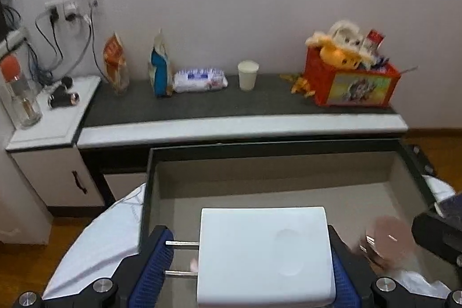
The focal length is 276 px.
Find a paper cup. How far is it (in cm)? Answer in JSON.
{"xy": [248, 75], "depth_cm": 95.8}
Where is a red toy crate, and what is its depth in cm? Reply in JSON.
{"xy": [351, 80], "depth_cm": 89.2}
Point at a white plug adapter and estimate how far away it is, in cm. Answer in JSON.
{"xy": [264, 258], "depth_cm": 9.5}
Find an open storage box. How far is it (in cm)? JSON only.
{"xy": [154, 178], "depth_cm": 25.5}
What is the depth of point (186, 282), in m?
0.22
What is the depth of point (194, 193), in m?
0.29
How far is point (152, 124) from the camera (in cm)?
84.4
